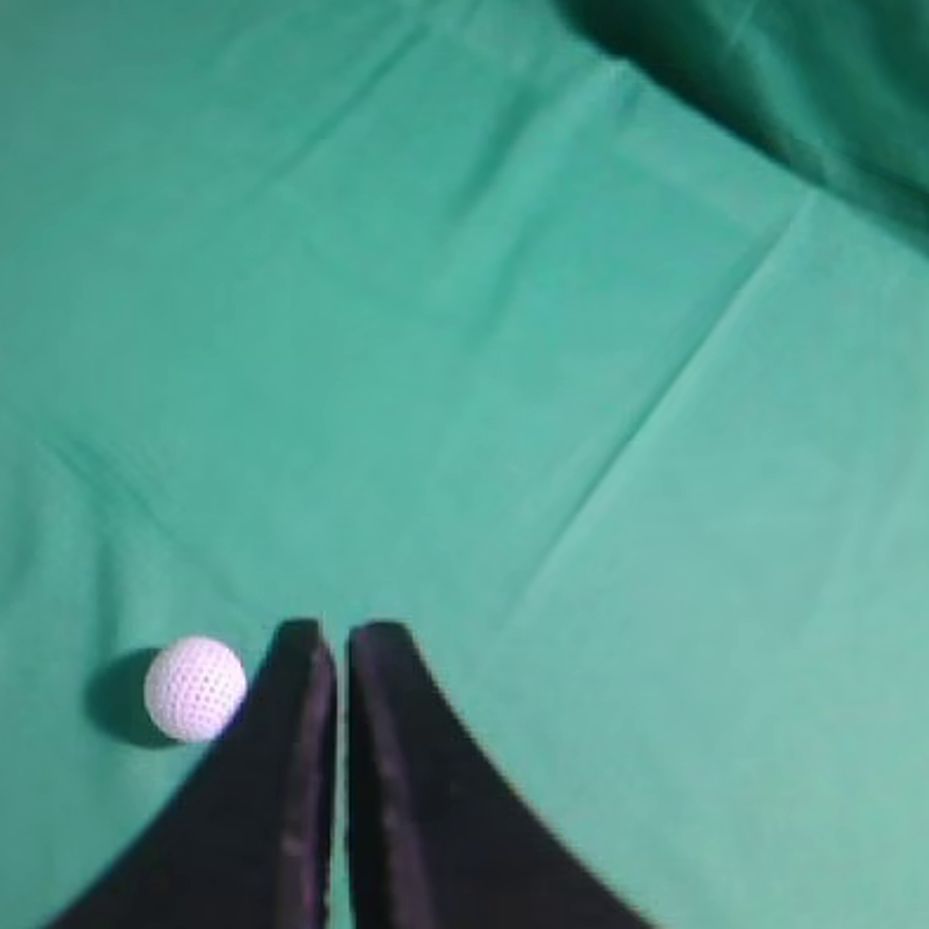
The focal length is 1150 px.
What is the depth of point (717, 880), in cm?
46.4
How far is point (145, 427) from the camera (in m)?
0.535
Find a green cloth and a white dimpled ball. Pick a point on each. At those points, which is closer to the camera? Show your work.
Green cloth: at (302, 284), depth ~ 57.2 cm
White dimpled ball: at (199, 684), depth ~ 44.9 cm
Compare the depths: 44.9 < 57.2
Closer: white dimpled ball
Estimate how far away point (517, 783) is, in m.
0.476
